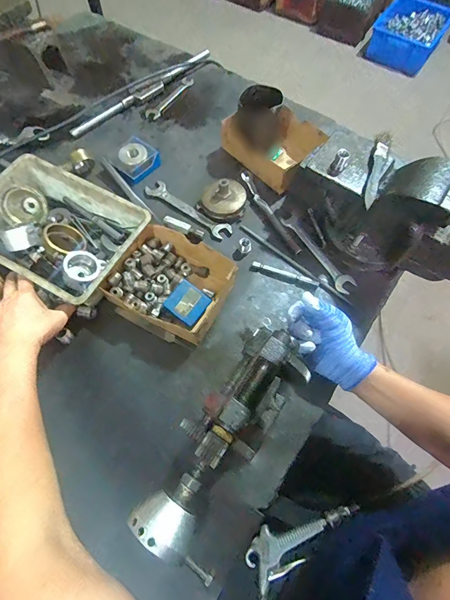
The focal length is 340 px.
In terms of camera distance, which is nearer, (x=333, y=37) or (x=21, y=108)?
(x=21, y=108)

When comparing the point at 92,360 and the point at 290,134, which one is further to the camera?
the point at 290,134

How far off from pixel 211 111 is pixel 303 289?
43.1 cm

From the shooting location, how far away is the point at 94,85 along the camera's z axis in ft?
2.39

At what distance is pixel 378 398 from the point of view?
0.43 metres

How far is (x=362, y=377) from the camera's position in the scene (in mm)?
426

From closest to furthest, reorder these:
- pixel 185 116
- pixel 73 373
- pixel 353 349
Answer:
1. pixel 353 349
2. pixel 73 373
3. pixel 185 116

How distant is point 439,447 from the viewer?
0.42 m

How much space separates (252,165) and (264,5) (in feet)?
6.83

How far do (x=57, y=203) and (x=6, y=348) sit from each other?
1.029 ft

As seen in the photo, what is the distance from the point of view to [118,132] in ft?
2.14

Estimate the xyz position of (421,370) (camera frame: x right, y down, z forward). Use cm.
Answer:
(69.8, 24.9, 120.0)

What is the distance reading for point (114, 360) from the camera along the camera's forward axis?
1.579ft

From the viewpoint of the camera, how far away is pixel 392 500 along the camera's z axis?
0.51 meters

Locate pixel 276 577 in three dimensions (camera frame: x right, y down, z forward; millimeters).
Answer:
(72, 389, 475)

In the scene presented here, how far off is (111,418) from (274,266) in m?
0.32

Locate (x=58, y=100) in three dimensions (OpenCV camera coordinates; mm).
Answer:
(-349, -416, 707)

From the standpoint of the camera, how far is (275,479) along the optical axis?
0.42 metres

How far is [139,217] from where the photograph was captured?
0.52 meters

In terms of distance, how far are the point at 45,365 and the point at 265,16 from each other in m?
2.50

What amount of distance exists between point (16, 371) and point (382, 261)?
52.9cm

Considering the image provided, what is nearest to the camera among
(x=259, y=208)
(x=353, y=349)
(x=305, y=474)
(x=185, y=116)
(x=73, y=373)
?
(x=353, y=349)

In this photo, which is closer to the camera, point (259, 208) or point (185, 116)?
point (259, 208)
